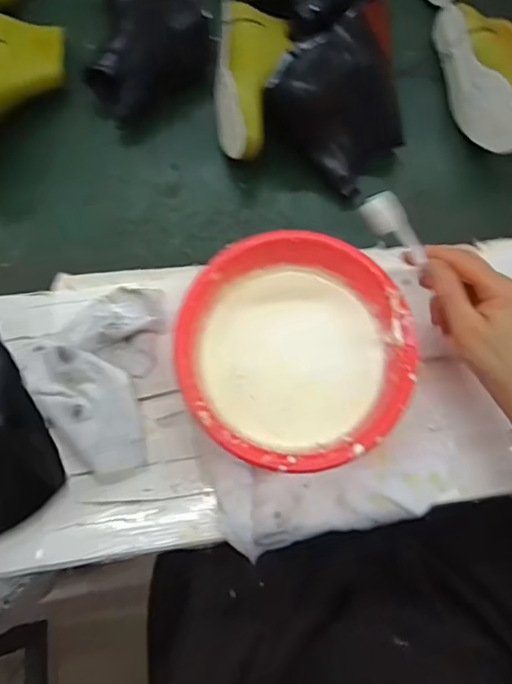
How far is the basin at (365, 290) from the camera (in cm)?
43.2
